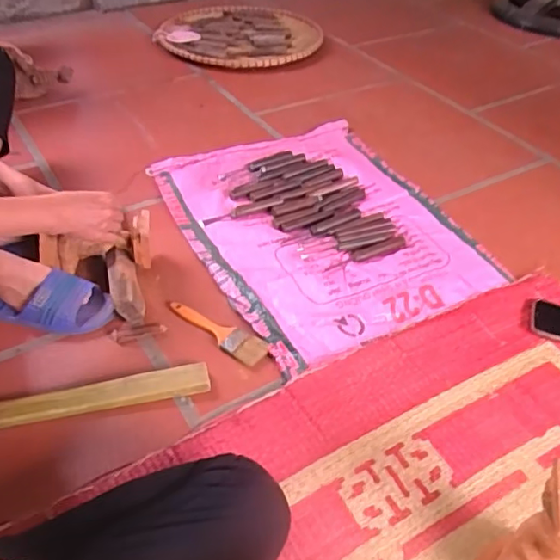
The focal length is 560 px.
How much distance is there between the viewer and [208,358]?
822mm

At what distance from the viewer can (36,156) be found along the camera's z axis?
1.173 meters

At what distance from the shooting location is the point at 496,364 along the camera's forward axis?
831mm

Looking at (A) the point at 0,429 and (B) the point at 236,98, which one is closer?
(A) the point at 0,429

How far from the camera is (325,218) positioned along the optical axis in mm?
1069

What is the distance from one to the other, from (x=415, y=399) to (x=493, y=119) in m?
0.935

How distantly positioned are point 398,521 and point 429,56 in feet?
4.406

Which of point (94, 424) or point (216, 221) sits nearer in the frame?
point (94, 424)

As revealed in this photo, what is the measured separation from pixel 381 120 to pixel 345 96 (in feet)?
0.423

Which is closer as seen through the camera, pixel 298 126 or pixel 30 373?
pixel 30 373

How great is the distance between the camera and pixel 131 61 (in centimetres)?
149.6

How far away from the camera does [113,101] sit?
1.339 meters

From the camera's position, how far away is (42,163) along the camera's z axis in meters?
1.166

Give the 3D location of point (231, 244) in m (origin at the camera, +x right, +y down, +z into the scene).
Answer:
(-0.086, -0.063, 1.007)

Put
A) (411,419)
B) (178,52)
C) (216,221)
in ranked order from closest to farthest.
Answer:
1. (411,419)
2. (216,221)
3. (178,52)

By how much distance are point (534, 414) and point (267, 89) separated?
1.026 meters

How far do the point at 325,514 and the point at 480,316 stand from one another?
0.419 meters

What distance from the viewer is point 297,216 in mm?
1067

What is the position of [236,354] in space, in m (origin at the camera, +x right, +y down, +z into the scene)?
(-0.064, 0.110, 0.824)

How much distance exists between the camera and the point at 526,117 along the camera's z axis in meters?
1.434

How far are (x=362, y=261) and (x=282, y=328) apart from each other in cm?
21.7

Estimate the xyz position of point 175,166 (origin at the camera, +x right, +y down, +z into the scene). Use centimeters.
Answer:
(-21.6, -23.7, 117.2)

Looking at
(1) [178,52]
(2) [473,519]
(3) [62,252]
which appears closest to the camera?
(2) [473,519]
